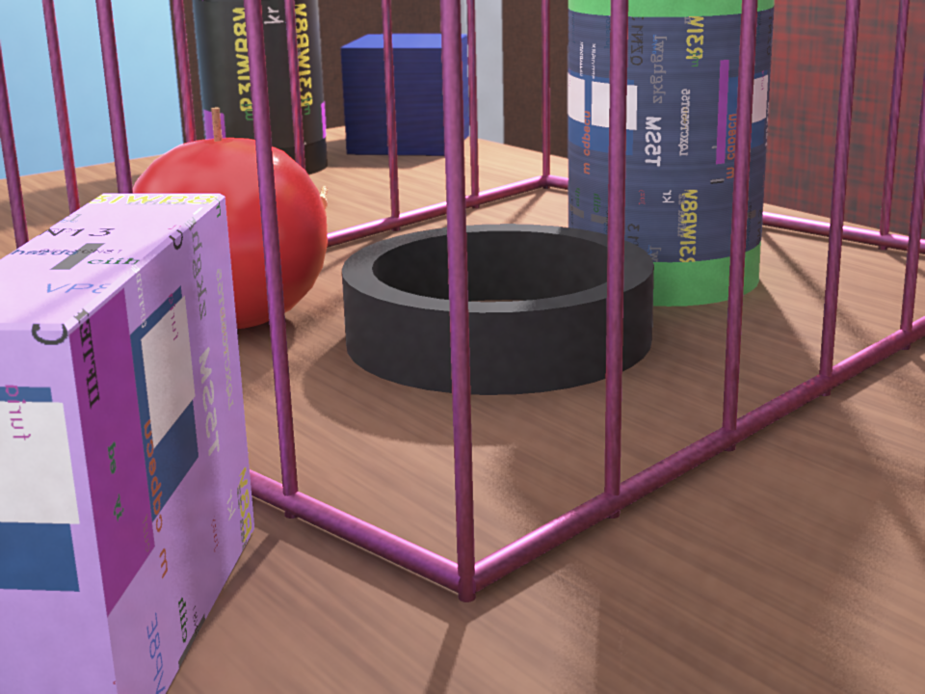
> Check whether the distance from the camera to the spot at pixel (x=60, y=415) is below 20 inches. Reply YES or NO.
YES
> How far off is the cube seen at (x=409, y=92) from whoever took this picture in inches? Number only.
25.9
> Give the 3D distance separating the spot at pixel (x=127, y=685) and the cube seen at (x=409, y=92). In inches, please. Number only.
19.0
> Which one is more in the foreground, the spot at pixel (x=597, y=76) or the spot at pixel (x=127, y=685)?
spot at pixel (x=127, y=685)
